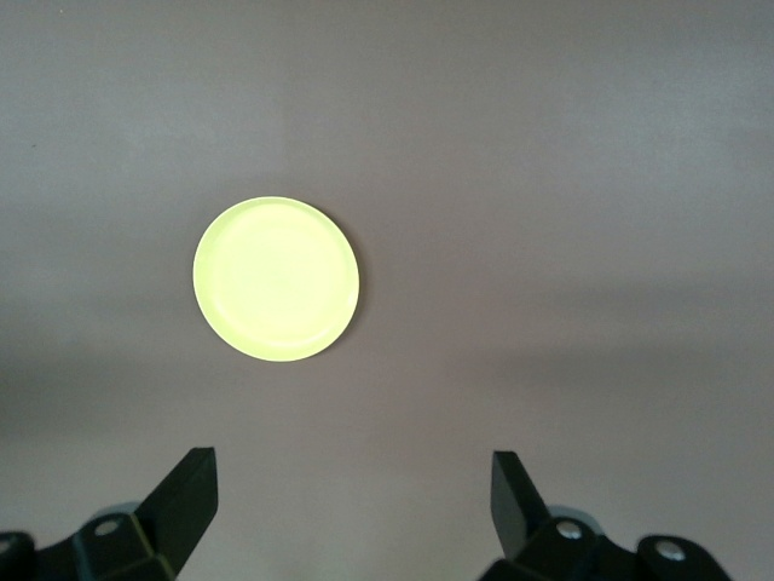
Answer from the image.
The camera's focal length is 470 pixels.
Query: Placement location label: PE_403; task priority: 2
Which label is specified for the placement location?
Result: The label is PE_403.
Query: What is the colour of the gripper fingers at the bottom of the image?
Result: The gripper fingers are black.
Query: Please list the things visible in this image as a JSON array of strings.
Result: ["round plate", "plain surface", "gripper fingers"]
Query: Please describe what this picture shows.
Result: The picture shows a round, pale yellow-green plate on a plain grey surface, with two gripper fingers visible along the lower edge.
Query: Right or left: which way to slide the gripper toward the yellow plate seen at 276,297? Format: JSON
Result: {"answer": "left"}
